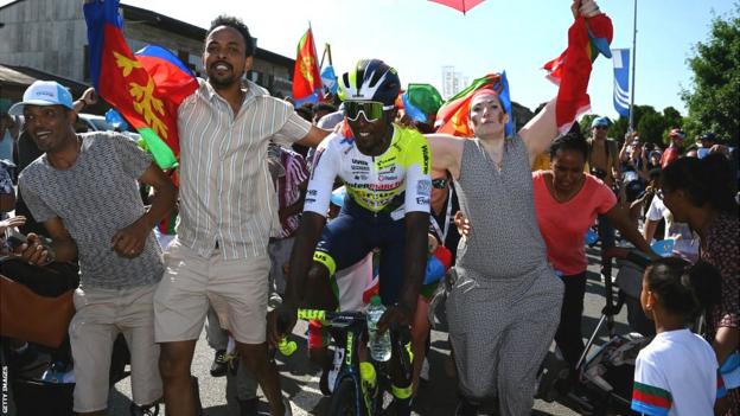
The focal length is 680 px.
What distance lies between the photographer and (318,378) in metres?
5.50

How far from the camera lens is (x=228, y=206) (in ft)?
12.0

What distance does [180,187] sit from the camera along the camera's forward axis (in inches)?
147

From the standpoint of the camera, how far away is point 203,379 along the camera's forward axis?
212 inches

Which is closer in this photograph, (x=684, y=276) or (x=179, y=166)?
(x=684, y=276)

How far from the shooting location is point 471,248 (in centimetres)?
395

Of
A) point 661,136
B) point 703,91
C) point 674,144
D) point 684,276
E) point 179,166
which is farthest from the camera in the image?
point 661,136

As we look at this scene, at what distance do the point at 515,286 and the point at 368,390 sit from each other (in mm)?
1073

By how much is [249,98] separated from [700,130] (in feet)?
107

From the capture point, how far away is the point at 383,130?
11.4 ft

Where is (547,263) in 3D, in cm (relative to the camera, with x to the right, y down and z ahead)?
(103, 32, 395)

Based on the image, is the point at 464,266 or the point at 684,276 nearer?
the point at 684,276

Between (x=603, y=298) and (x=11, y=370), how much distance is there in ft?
24.1

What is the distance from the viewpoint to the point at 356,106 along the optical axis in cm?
337

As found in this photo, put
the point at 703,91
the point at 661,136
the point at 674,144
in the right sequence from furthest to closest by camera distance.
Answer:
1. the point at 661,136
2. the point at 703,91
3. the point at 674,144

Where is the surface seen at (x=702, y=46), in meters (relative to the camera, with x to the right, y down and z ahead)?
(16.05, -7.78, 32.88)

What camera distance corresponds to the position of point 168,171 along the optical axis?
5449 mm

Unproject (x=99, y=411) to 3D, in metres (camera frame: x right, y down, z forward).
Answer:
(-1.44, 1.08, 3.62)

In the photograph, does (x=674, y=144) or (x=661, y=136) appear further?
(x=661, y=136)

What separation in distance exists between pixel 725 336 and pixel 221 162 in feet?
8.56

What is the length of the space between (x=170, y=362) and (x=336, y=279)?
105cm

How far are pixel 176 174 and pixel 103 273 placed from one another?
4.32 ft

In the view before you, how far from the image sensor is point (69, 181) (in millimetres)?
3627
